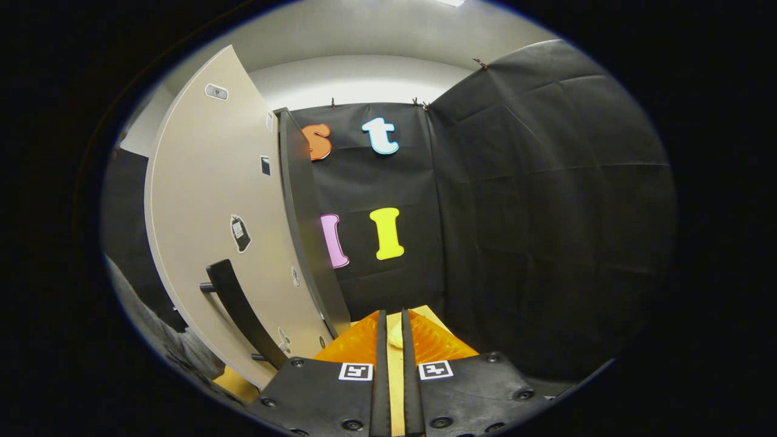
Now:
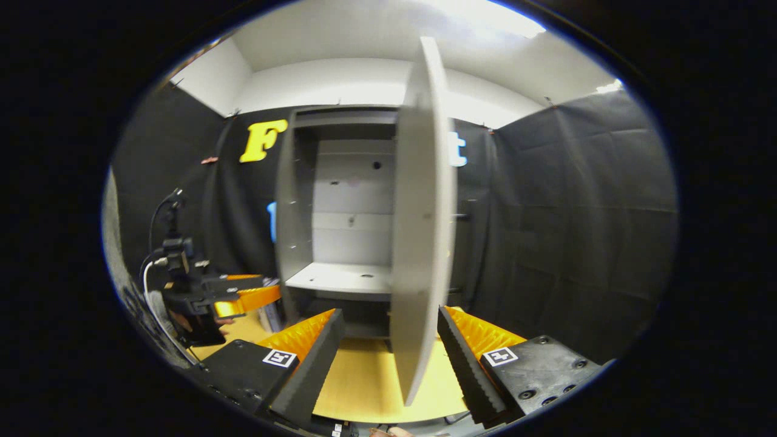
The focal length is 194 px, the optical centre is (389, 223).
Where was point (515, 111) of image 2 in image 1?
[451, 82]
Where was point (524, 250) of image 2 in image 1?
[486, 232]
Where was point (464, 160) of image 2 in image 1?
[395, 145]
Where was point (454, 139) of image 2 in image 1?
[381, 125]
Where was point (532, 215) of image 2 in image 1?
[486, 190]
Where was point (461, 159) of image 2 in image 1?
[392, 144]
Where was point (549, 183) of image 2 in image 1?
[498, 150]
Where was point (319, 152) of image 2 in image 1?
hidden
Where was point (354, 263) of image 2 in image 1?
hidden
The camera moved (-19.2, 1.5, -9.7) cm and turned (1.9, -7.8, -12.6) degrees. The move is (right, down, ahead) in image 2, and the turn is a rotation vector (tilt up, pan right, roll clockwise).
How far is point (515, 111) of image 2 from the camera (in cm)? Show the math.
Same point in image 1: (451, 82)
Lens distortion: too large to triangulate
Depth by eye ≈ 115.8 cm
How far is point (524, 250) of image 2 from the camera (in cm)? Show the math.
Same point in image 1: (486, 232)
Lens distortion: too large to triangulate
Depth by eye ≈ 84.5 cm
